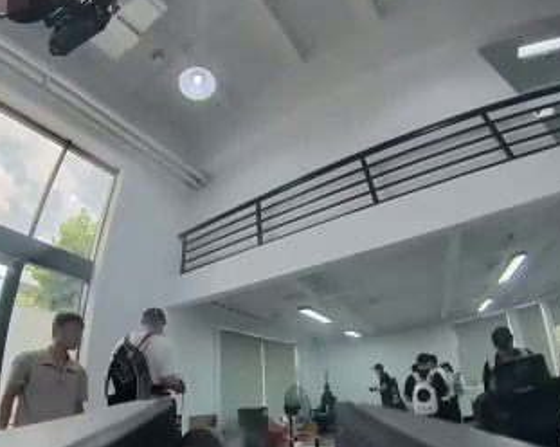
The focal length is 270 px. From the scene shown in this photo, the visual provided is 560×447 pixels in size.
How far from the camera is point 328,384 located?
5857mm

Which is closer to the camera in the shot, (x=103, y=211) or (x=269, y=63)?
(x=103, y=211)

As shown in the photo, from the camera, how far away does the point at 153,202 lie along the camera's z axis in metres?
4.357

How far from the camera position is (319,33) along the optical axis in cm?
444.0

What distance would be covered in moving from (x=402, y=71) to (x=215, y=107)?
3.391 meters

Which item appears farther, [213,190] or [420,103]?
[213,190]

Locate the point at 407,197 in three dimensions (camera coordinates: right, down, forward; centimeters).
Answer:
(127.9, -28.4, 266.9)

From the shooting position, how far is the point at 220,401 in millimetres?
3968

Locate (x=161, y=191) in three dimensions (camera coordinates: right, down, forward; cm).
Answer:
(-210.3, -61.3, 461.1)

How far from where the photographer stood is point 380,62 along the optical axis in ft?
12.875

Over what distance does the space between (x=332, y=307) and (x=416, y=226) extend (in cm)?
294.5

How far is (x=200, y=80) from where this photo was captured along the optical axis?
12.029ft

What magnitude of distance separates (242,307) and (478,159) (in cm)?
433.4

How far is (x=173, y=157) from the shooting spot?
14.762 ft

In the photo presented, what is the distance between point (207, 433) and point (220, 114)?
215.14 inches

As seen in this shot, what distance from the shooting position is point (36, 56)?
285.1 centimetres

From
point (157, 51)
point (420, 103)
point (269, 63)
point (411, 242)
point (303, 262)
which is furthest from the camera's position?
point (269, 63)

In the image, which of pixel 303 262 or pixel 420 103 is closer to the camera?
pixel 303 262

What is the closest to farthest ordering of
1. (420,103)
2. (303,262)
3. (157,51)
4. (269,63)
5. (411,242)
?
(411,242) → (303,262) → (420,103) → (157,51) → (269,63)

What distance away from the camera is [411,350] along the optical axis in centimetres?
548.4

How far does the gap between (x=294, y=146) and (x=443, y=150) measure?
204.5 centimetres

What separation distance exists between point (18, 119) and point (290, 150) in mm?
4098

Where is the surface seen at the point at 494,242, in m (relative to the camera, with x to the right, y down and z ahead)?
(2.904, 0.151, 3.246)
